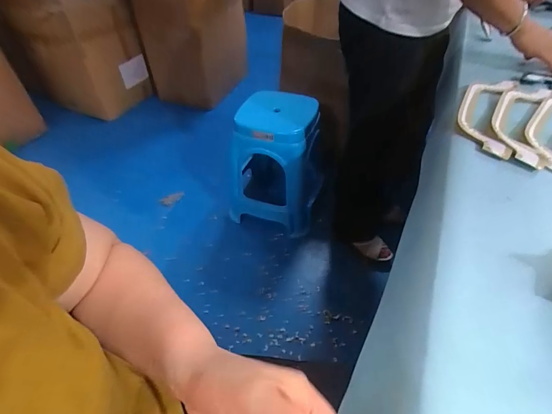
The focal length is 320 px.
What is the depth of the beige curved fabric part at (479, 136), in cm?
57.0
